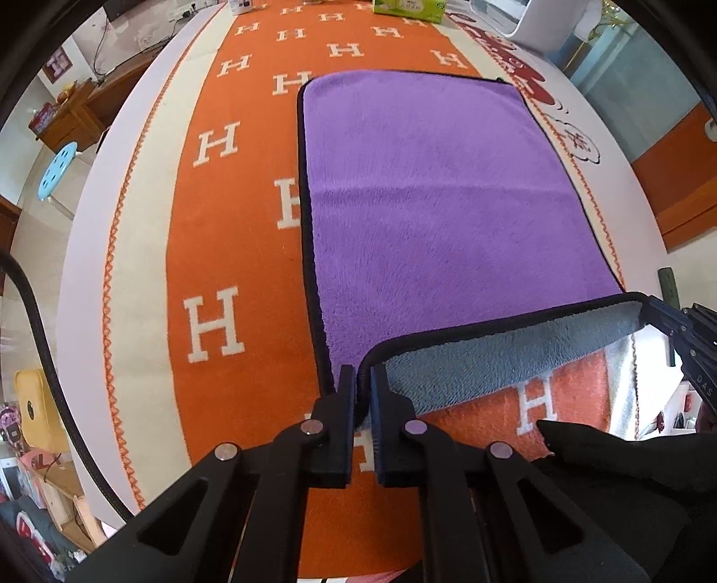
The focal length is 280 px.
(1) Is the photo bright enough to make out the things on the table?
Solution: Yes, the scene is well lit and the things on the table are easy to see.
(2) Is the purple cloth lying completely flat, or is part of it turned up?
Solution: Its near edge is turned up, showing the grey-blue underside.
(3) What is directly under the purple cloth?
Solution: An orange table cover with white H letters
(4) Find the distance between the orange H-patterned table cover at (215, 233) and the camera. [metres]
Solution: 0.187 metres
